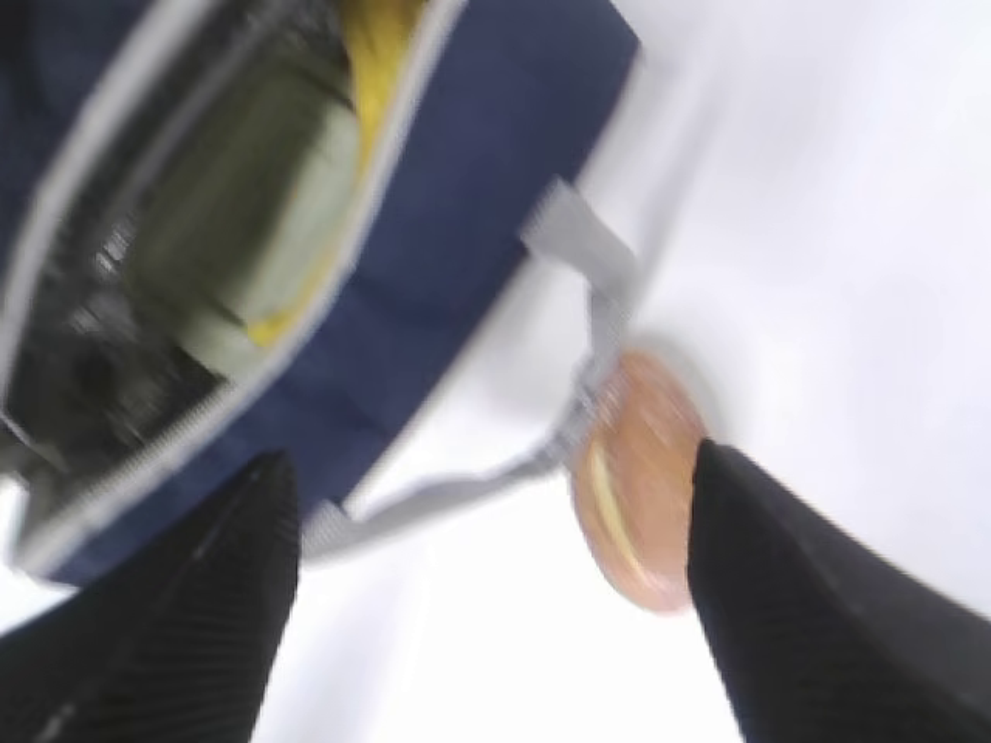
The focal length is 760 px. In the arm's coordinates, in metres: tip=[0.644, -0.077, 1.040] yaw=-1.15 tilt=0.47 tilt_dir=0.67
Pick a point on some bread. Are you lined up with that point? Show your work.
Bread: pixel (630, 472)
Spot straight below the gripper: (546, 410)
Error right in the image ~ 0.035 m
Error up in the image ~ -0.021 m
Image right, in the arm's axes = (cos(yaw), sin(yaw)) = (cos(-1.15), sin(-1.15)) = (0.408, -0.913)
Image up, in the arm's axes = (-sin(yaw), cos(yaw)) = (0.913, 0.408)
Move = error right * image right + error up * image up = 0.035 * (0.408, -0.913) + (-0.021) * (0.913, 0.408) = (-0.005, -0.041) m
New position = tip + move = (0.644, -0.077) + (-0.005, -0.041) = (0.639, -0.118) m
Length of the move = sqrt((-0.005)**2 + (-0.041)**2) = 0.041 m
Lined up (within 0.02 m)? 0.041 >= 0.02, so no
